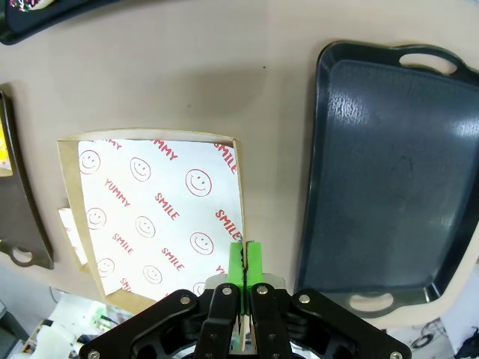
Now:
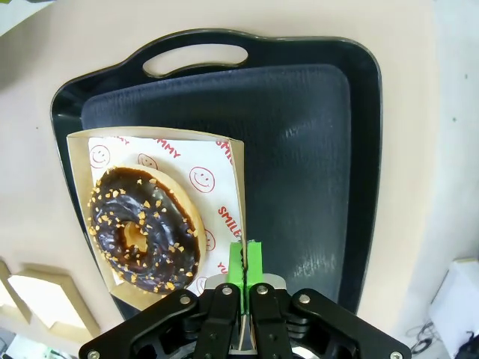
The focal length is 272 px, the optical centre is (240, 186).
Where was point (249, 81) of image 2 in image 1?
[448, 86]
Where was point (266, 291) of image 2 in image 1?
on the gripper
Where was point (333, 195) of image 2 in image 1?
[469, 168]
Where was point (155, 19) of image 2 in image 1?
[401, 22]
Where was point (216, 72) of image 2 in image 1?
[433, 74]
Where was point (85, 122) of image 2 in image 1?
[333, 78]
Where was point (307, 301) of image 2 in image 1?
on the gripper
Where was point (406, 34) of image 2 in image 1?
out of view
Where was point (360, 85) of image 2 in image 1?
out of view
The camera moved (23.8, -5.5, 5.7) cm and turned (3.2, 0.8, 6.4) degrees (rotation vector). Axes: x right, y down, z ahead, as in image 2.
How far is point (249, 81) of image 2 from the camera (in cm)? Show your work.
Same point in image 1: (448, 86)
Lens distortion: too large to triangulate
Estimated depth ≈ 20.9 cm
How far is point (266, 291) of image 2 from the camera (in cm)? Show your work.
Same point in image 1: it moves with the camera, so can't triangulate
Estimated depth ≈ 10.6 cm
